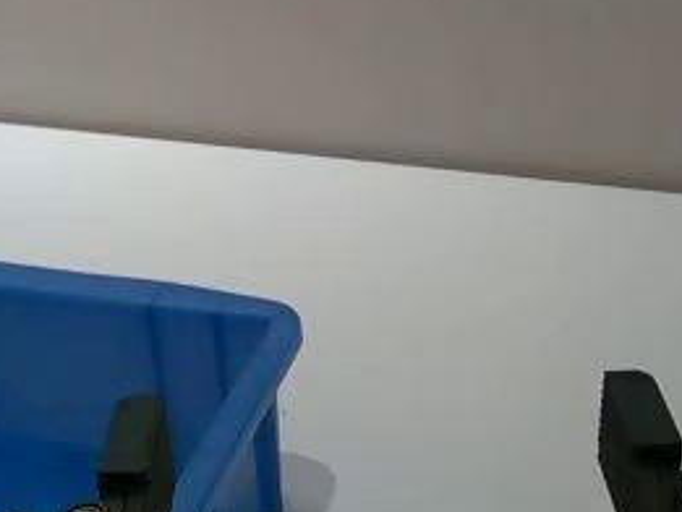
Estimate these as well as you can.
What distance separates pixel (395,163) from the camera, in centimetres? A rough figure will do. 57 cm
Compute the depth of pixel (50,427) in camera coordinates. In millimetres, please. 379 mm
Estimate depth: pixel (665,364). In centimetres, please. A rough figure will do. 41 cm
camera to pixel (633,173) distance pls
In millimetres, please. 538 mm
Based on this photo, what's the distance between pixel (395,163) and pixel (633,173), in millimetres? 129 mm
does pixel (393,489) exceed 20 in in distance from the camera no
